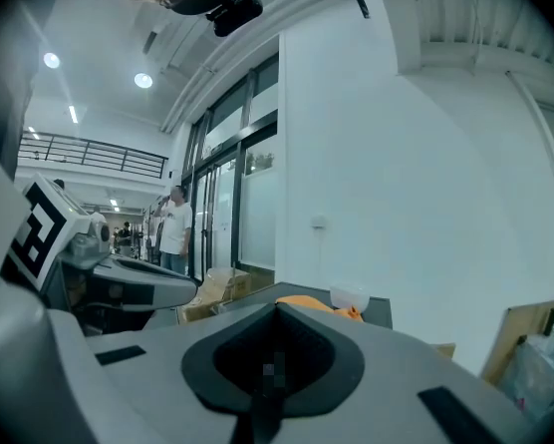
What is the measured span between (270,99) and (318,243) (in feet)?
7.27

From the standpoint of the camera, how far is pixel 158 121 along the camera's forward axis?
3.35 meters

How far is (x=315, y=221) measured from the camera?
1071 millimetres

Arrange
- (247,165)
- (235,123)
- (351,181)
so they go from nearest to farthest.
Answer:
(351,181) → (247,165) → (235,123)

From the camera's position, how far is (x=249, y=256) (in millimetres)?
1913

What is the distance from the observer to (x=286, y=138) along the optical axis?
4.224 feet

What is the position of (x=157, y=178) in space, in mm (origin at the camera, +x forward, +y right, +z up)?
(3627, -3419, 1298)

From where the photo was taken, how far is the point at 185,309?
106.5 cm

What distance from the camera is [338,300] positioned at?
0.50 meters

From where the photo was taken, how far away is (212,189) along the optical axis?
8.559ft

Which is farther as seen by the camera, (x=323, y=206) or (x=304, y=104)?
(x=304, y=104)

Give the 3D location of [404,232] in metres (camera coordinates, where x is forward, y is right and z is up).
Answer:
(0.721, 0.735, -0.056)

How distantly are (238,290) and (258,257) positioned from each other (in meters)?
0.47

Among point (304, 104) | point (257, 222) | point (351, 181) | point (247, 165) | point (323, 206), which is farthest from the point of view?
point (247, 165)

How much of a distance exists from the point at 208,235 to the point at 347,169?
2.39 meters

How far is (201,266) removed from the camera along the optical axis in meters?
2.65

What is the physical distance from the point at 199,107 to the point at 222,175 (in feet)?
8.09

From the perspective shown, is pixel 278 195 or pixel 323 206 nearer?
pixel 323 206

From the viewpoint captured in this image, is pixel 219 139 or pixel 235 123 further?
pixel 219 139

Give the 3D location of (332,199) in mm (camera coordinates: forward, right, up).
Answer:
(1009, 383, 161)

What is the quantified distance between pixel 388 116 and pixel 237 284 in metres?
1.94

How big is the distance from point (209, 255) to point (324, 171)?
233.6 cm

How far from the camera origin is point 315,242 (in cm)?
106.2
